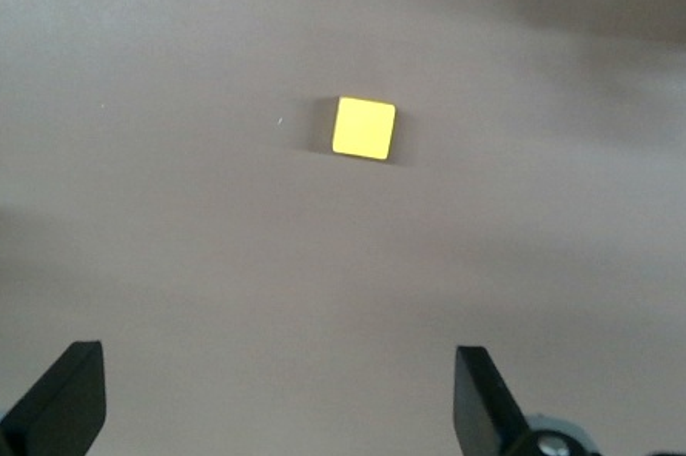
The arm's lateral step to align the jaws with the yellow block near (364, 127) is 5.0 cm to the right.
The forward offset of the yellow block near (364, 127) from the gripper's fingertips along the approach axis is 37.6 cm.
